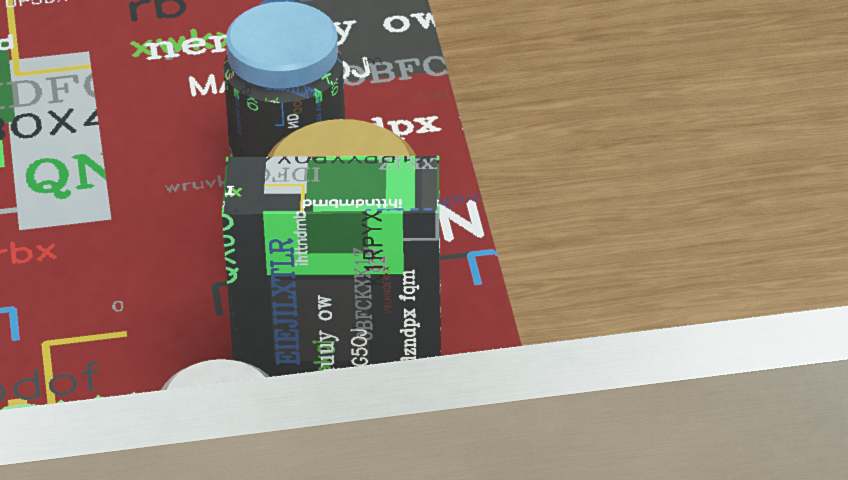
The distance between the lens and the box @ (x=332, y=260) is 5 feet.
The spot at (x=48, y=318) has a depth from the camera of 5 feet.
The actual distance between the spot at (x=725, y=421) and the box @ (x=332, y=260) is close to 2 feet.
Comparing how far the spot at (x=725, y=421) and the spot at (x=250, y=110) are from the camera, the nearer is the spot at (x=725, y=421).
